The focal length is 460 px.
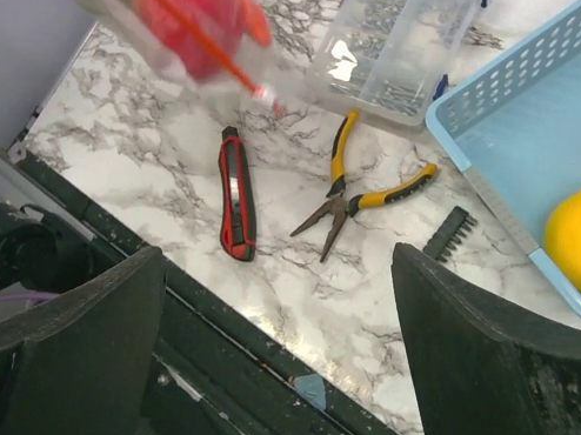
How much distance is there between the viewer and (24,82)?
2.302 feet

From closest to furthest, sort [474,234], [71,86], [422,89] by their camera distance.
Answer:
[474,234] → [422,89] → [71,86]

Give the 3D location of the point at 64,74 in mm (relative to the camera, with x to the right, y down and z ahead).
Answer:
(-344, -217, 692)

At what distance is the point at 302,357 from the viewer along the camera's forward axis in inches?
18.28

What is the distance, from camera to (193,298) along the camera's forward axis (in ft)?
1.723

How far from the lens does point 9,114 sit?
2.333ft

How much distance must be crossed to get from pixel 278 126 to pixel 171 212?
0.545ft

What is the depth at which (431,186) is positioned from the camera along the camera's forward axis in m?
0.456

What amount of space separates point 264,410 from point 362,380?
105mm

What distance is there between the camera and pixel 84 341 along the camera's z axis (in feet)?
0.302

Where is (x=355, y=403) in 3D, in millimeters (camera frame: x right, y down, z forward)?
(61, 174, 438)

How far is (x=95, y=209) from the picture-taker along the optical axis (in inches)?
24.04

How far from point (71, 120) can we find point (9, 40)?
0.148 meters

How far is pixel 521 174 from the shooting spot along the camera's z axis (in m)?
0.424

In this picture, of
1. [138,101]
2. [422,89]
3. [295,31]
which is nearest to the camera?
[422,89]

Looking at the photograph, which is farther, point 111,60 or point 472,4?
point 111,60

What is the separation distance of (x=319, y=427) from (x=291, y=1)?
0.486 m

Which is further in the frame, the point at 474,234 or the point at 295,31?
the point at 295,31

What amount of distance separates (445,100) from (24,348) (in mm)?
375

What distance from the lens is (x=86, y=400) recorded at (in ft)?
0.306

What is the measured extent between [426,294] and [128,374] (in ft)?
0.247

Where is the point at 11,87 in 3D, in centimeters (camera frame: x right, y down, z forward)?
(-42.5, -19.7, 69.1)

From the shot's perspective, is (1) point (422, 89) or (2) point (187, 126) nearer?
(1) point (422, 89)
